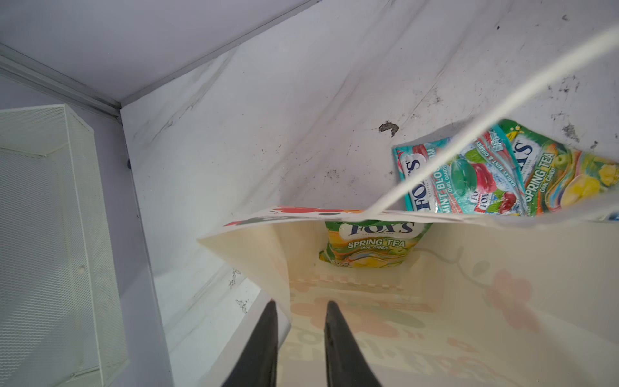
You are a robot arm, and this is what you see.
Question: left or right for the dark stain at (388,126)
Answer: right

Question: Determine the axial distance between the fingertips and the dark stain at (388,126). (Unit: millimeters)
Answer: about 321 millimeters

